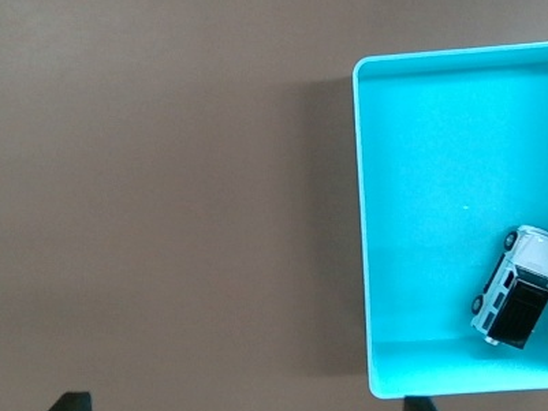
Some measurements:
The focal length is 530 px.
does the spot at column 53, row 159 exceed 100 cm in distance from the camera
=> no
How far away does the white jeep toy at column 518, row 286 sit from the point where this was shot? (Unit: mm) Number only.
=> 523
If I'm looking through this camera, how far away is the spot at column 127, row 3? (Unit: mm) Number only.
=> 549
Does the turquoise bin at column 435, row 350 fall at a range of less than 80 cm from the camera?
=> yes
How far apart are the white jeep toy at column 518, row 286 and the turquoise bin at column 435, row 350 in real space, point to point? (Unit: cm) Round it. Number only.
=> 12
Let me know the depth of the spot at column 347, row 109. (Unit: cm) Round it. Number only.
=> 56
